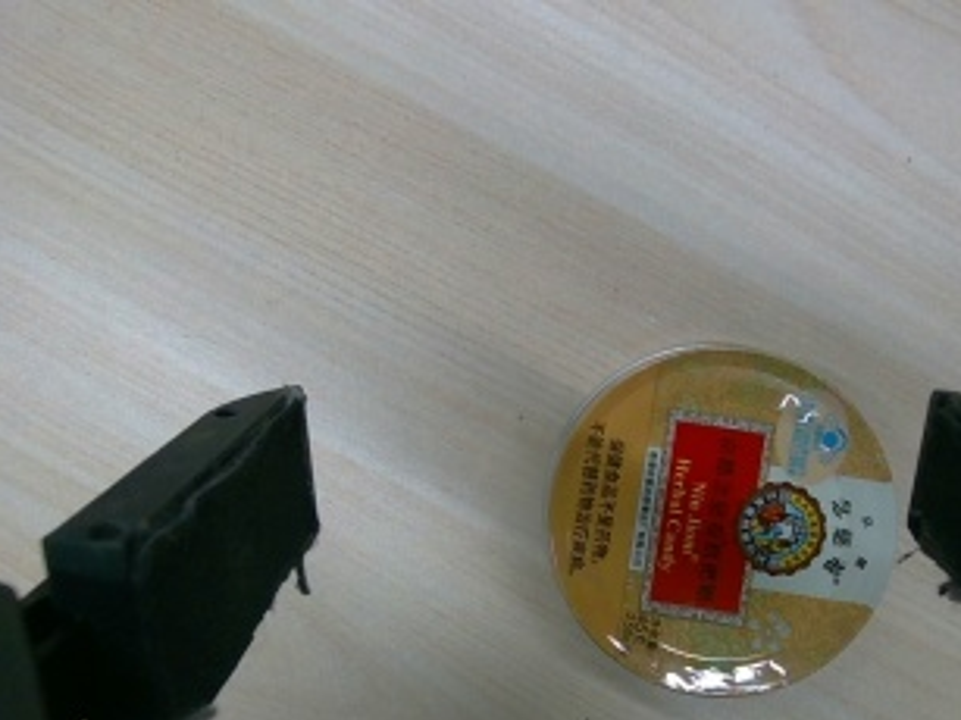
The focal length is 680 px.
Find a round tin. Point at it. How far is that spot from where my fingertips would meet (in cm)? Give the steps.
Where the fingertips would meet: pixel (606, 415), depth: about 11.2 cm
Round tin: pixel (721, 493), depth: about 12.8 cm
Forward = object depth - fingertip depth = 12.8 - 11.2 = 1.6 cm
Right of the fingertips: about 2.3 cm
Down from the fingertips: about 1.6 cm
Distance = sqrt(forward^2 + right^2 + down^2) = sqrt(1.6^2 + 2.3^2 + 1.6^2) = 3.2 cm
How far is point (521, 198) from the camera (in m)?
0.158
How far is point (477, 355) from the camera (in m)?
0.157
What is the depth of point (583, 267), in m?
0.158
